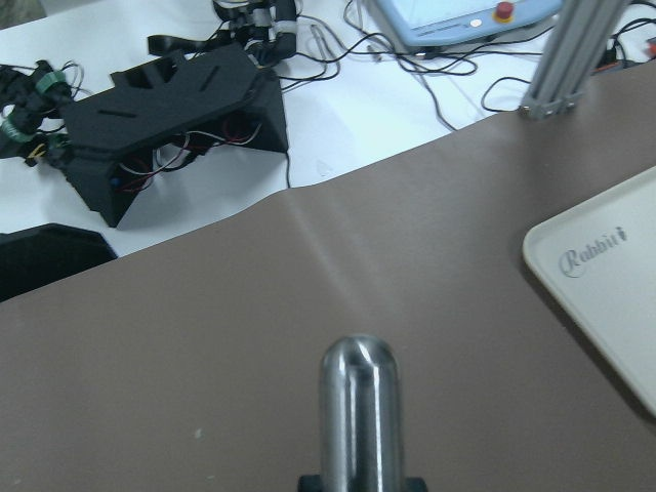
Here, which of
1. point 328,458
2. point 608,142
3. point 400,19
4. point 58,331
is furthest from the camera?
point 400,19

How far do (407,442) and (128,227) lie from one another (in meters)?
0.460

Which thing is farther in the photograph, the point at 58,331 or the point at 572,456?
the point at 58,331

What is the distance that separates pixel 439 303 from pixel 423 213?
10.6 centimetres

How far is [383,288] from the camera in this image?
465mm

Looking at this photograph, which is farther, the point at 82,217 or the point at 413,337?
the point at 82,217

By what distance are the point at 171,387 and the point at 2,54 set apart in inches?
29.03

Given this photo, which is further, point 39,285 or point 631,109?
point 631,109

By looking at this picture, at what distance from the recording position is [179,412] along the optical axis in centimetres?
40.9

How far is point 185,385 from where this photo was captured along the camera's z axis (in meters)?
0.421

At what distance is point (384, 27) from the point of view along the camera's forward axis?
85.6 cm

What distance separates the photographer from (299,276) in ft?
1.561

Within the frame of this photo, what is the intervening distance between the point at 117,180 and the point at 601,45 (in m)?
0.593

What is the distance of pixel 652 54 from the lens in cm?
77.1

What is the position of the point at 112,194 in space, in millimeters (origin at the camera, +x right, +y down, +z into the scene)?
(-274, -69, 605)

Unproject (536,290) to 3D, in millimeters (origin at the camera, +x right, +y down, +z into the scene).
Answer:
(199, 40, 457)

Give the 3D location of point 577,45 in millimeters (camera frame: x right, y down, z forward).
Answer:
(262, -214, 500)

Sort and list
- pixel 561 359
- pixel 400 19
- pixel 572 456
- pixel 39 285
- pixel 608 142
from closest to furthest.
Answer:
1. pixel 572 456
2. pixel 561 359
3. pixel 39 285
4. pixel 608 142
5. pixel 400 19

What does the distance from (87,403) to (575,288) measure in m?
0.459

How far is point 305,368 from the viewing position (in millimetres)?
425

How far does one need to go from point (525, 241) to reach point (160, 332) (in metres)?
0.365

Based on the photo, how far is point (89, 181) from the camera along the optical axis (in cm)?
58.1

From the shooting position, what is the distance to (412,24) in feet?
2.696
